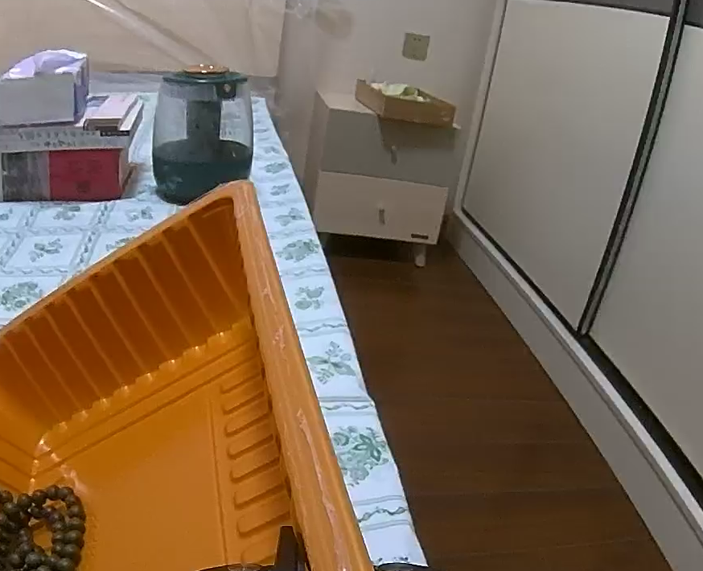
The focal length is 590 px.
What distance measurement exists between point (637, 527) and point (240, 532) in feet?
3.604

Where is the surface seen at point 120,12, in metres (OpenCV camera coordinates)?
(-0.669, -0.854, 1.595)

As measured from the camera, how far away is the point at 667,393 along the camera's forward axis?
3.635 ft

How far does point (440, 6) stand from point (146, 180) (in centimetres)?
146.6

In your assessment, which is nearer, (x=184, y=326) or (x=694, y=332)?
(x=184, y=326)

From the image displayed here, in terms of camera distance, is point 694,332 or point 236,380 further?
point 694,332

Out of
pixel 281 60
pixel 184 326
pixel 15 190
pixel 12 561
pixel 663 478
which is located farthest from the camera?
pixel 281 60

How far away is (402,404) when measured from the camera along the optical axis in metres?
1.274

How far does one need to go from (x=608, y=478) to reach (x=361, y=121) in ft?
3.662

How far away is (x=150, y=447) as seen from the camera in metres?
0.261

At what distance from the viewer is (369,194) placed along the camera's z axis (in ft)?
5.790

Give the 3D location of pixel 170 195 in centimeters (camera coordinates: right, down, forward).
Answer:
(-21.3, -11.3, 69.4)

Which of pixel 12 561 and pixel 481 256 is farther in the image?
pixel 481 256

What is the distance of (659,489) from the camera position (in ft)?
3.319

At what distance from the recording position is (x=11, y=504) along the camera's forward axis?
23.4cm

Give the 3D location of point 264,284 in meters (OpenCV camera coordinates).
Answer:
(-0.027, -0.001, 0.187)

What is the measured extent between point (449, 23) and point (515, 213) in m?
0.701

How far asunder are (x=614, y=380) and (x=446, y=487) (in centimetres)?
49.1

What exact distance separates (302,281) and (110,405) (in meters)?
0.266

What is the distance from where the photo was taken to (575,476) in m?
1.133

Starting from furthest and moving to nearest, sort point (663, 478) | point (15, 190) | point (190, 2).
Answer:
1. point (190, 2)
2. point (663, 478)
3. point (15, 190)

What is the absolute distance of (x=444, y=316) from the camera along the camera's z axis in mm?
1660

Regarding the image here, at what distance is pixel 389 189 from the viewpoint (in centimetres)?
176.7
